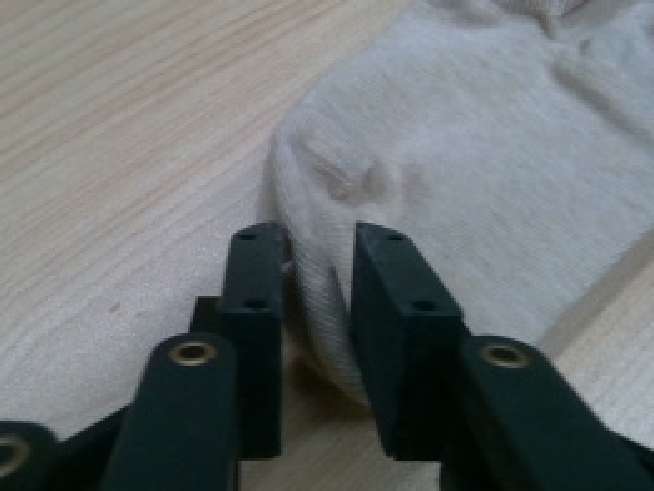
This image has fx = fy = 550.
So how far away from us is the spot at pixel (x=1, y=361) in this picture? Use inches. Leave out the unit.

4.6

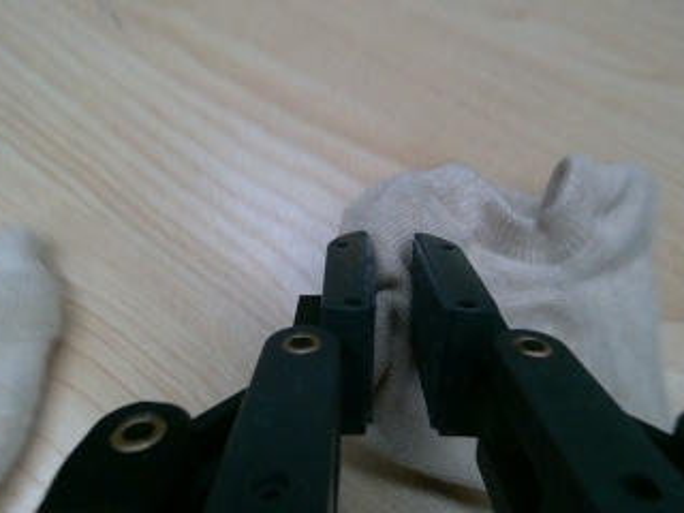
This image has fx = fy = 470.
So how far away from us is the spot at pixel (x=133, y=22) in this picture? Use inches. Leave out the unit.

7.0

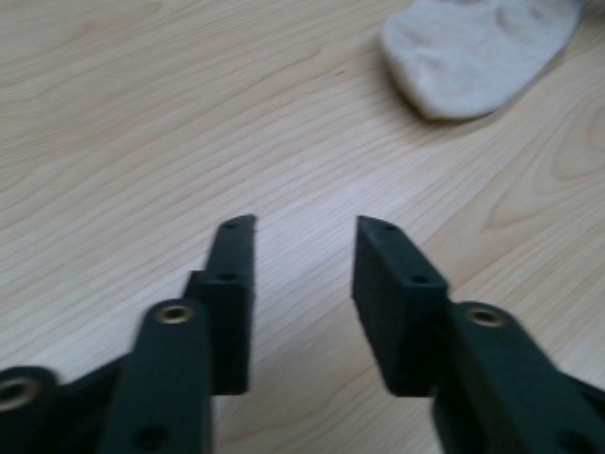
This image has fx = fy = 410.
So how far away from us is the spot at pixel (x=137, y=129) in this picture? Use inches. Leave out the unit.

7.3

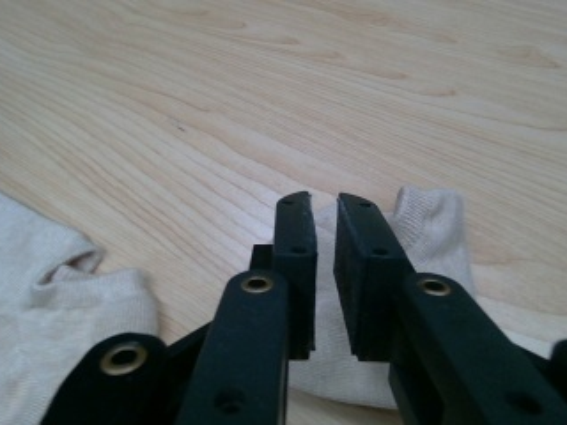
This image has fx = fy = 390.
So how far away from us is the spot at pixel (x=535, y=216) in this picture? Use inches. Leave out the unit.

7.0

